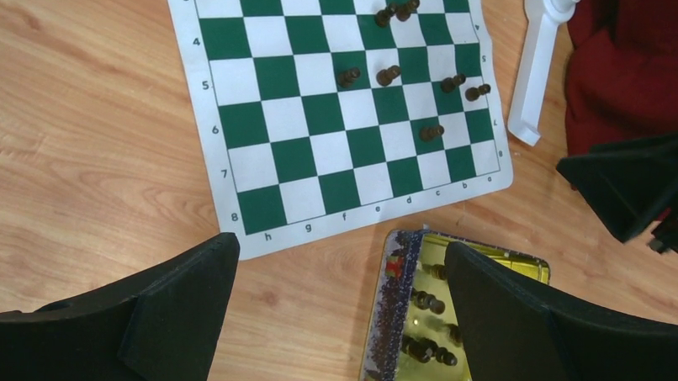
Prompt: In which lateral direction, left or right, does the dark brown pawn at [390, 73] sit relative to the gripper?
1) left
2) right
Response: 2

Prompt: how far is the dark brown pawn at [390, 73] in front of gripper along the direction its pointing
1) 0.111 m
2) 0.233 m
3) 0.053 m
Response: 2

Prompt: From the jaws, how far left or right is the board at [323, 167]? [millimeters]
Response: left by 19 mm

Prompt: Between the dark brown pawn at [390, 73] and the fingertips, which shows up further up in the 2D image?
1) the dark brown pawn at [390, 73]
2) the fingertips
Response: 1

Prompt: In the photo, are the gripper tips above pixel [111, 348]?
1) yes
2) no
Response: 1

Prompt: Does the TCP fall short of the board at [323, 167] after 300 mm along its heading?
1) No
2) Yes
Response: 1

